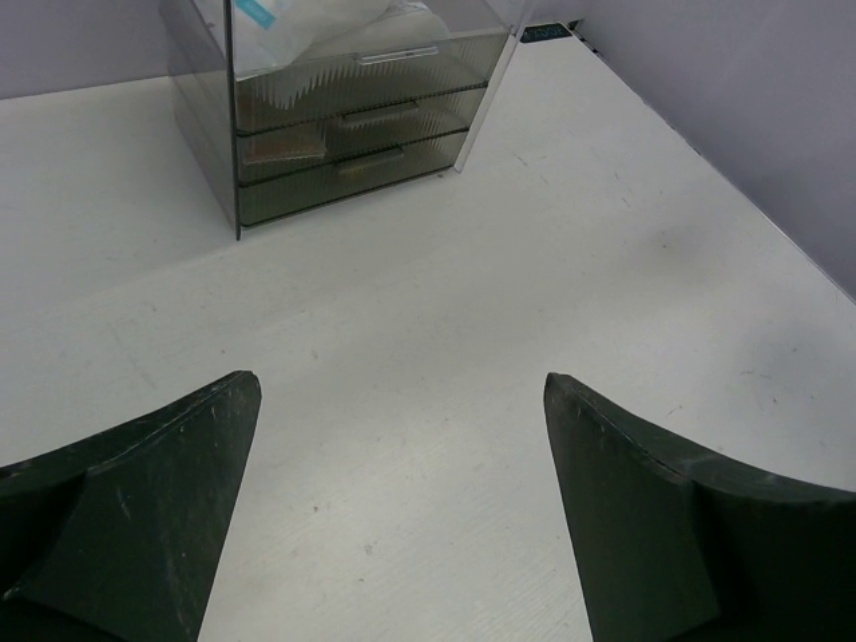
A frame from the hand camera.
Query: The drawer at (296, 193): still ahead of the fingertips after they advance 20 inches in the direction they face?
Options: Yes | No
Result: No
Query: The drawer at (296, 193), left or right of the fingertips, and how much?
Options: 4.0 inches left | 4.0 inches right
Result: 4.0 inches left
